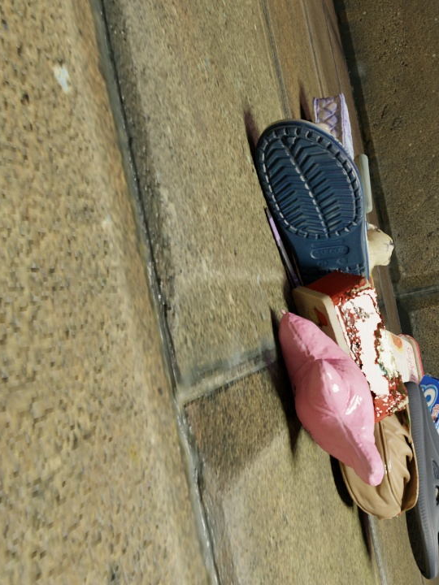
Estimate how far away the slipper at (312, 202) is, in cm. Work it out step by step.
Edges: (294, 119), (332, 272)
True size across the view ~ 18.2 cm
Size in the image = sqrt((332 - 294)**2 + (272 - 119)**2) = 158 px
Focal length ~ 750 px
Distance = focal length * true size / size in the image = 750 * 18.2 / 158 = 86.4 cm
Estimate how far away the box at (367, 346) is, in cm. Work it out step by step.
Edges: (316, 279), (406, 404)
True size across the view ~ 17.5 cm
Size in the image = sqrt((406 - 316)**2 + (404 - 279)**2) = 154 px
Distance = focal length * true size / size in the image = 750 * 17.5 / 154 = 85.2 cm
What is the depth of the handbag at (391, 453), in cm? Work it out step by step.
Edges: (388, 415), (388, 518)
True size across the view ~ 13.3 cm
Size in the image = 518 - 415 = 103 px
Distance = focal length * true size / size in the image = 750 * 13.3 / 103 = 96.8 cm
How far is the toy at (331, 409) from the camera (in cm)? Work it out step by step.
Edges: (282, 313), (377, 485)
True size across the view ~ 19.5 cm
Size in the image = sqrt((377 - 282)**2 + (485 - 313)**2) = 196 px
Distance = focal length * true size / size in the image = 750 * 19.5 / 196 = 74.6 cm
